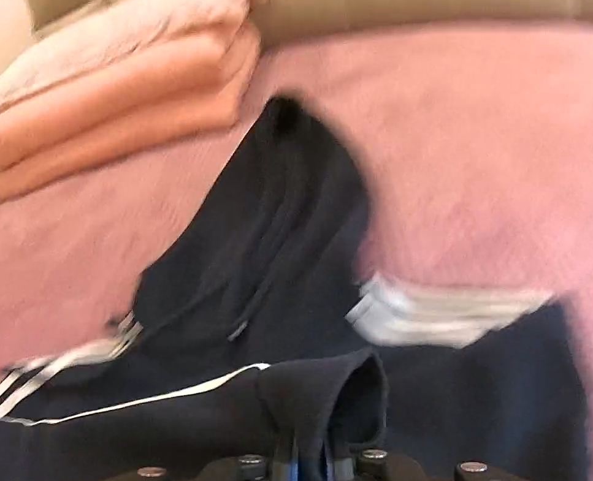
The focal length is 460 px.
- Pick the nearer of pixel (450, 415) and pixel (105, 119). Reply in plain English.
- For pixel (450, 415) versus pixel (105, 119), closer to the camera is pixel (450, 415).
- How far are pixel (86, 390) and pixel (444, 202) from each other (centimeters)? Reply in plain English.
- Taking depth into account, pixel (86, 390) and pixel (444, 202) are 38.0 cm apart.
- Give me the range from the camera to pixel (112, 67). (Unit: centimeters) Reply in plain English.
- The range from the camera to pixel (112, 67) is 77.3 cm.
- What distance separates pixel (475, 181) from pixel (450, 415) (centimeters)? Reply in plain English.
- Pixel (475, 181) and pixel (450, 415) sit about 30.8 cm from each other.
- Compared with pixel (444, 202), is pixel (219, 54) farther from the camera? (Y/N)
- Y.
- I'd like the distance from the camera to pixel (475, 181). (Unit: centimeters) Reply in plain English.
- The distance from the camera to pixel (475, 181) is 47.4 cm.
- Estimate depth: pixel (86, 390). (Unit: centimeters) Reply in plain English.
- From the lens, pixel (86, 390) is about 32.8 cm away.
